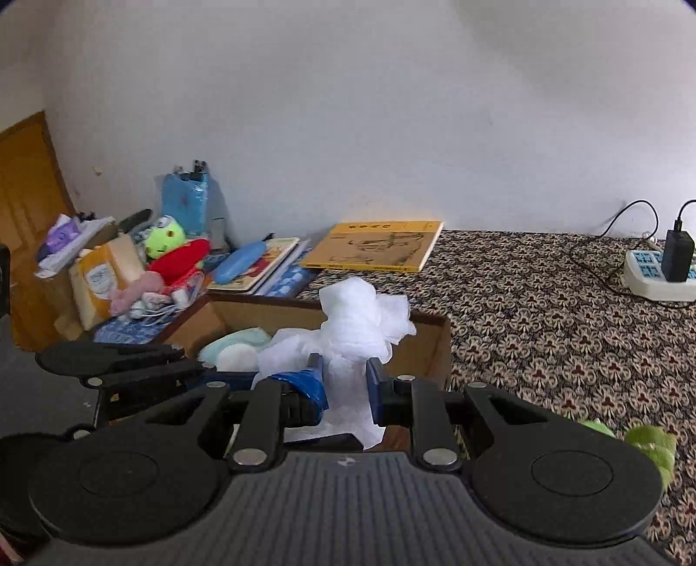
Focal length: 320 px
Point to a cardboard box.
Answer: x=429, y=344
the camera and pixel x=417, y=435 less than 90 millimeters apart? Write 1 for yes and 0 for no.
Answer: 1
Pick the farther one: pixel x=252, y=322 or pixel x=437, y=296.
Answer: pixel x=437, y=296
